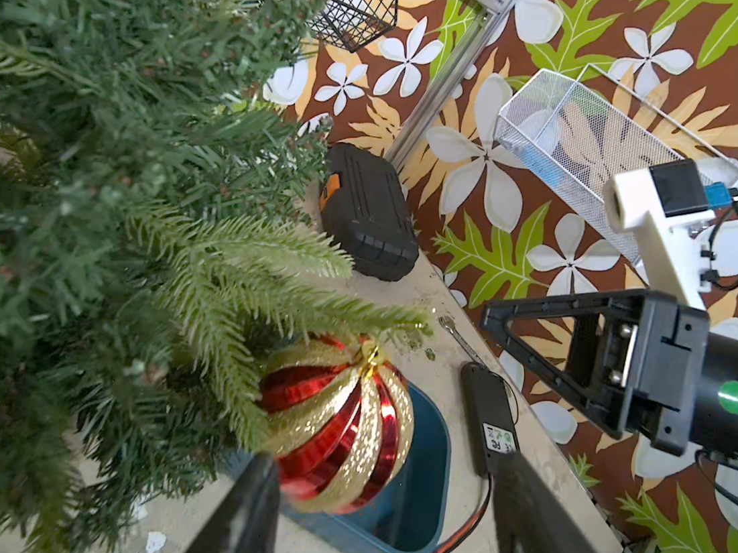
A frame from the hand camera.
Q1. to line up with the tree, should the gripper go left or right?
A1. left

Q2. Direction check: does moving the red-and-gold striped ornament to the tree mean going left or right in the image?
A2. left

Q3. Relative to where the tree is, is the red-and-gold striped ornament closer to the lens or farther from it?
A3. farther

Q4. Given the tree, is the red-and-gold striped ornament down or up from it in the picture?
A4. down

